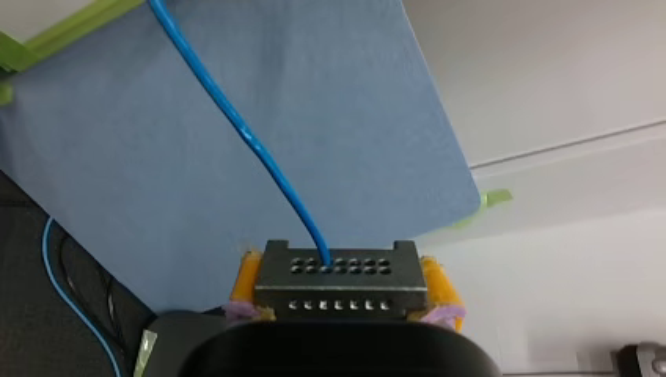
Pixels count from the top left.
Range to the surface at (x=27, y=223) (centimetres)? Approximately 76 cm.
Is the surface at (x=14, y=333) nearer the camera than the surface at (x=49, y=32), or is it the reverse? It looks like the surface at (x=49, y=32) is nearer.
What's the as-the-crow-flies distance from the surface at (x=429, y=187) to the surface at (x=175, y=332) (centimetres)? Roughly 54 cm in a straight line.
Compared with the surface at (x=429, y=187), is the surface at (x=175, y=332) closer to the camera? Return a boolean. False
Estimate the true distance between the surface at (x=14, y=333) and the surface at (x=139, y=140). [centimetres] The distance is about 35 cm.
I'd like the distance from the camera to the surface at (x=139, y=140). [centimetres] The surface at (x=139, y=140) sits about 70 cm away.
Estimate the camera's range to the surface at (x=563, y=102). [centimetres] That's 69 cm.
